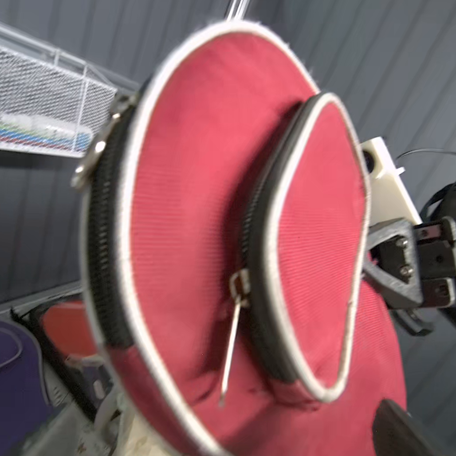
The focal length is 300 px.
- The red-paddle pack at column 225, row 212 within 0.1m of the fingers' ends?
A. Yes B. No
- A. Yes
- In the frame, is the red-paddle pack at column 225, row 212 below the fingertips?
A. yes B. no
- B. no
